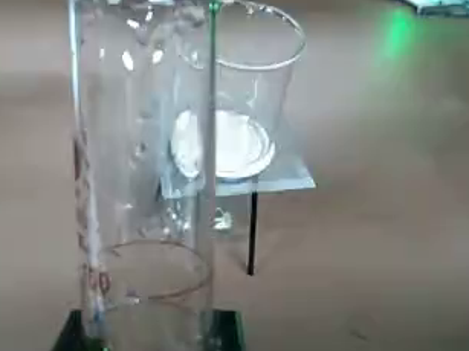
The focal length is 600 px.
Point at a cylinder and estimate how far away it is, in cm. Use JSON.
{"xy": [142, 45], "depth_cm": 11.6}
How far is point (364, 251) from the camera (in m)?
0.628
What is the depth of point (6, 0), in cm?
90.1
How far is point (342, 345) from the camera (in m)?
0.546
